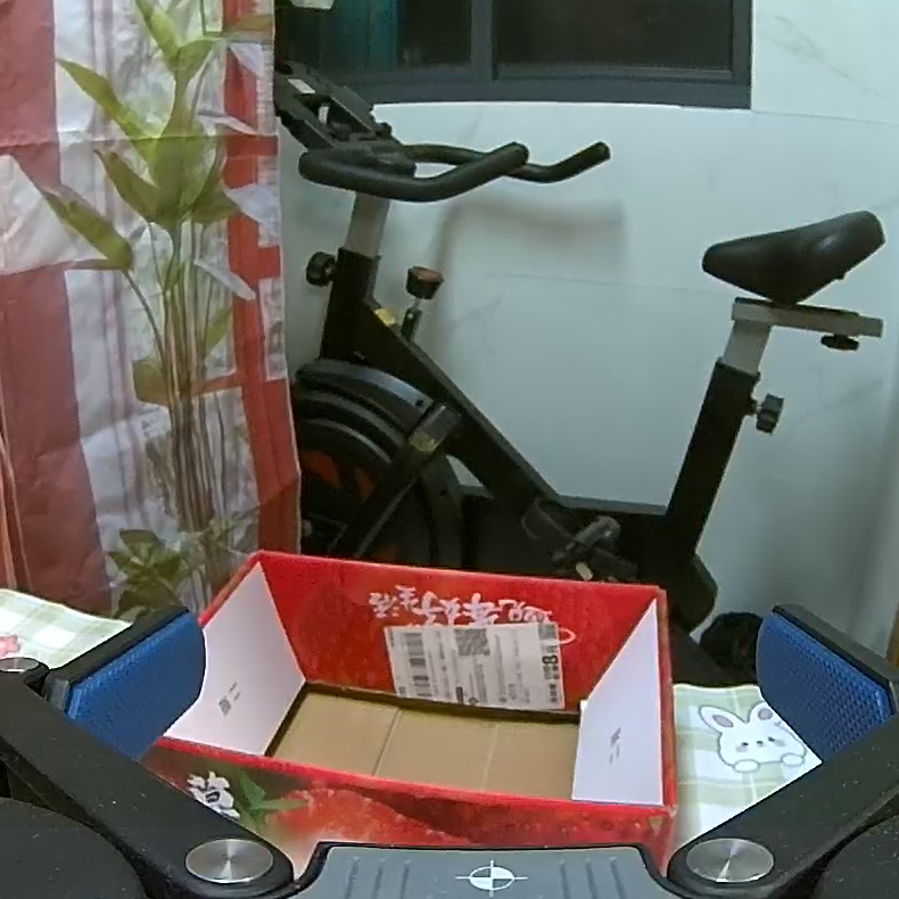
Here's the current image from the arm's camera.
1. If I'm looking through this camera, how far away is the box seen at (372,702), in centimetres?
64.8 centimetres.
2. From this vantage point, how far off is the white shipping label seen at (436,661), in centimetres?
63.2 centimetres.
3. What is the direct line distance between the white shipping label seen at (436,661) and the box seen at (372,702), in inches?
2.7 inches.
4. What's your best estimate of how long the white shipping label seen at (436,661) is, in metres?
0.131 metres.
